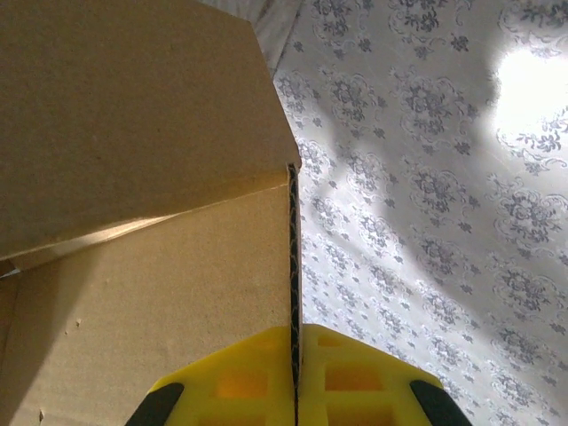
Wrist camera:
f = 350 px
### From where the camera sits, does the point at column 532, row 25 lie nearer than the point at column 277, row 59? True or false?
true

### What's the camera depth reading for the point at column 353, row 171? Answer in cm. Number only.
42.3

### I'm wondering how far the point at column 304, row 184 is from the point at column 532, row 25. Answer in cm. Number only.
32.5

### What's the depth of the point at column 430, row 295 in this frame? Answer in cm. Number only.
44.5

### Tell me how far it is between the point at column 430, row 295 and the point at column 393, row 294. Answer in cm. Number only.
6.4

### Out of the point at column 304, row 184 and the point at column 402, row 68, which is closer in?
point at column 402, row 68

